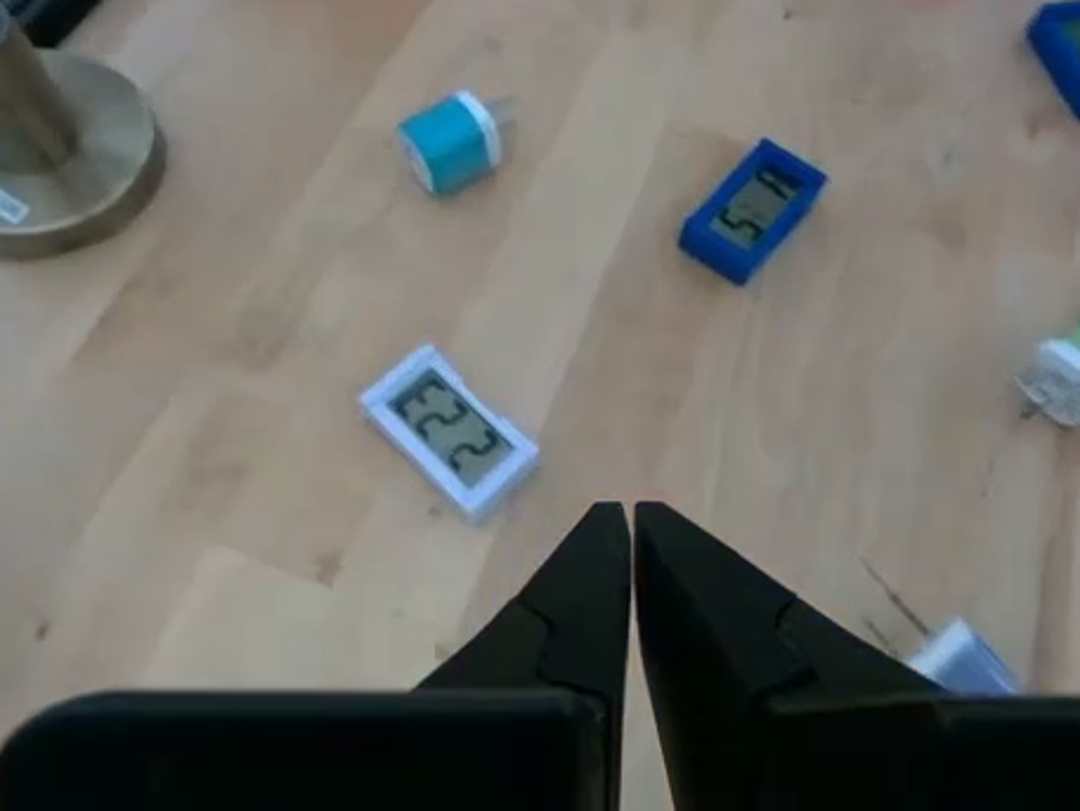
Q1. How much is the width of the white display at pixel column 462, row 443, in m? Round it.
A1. It's about 0.03 meters across.

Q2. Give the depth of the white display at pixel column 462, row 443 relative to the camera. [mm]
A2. Depth: 276 millimeters.

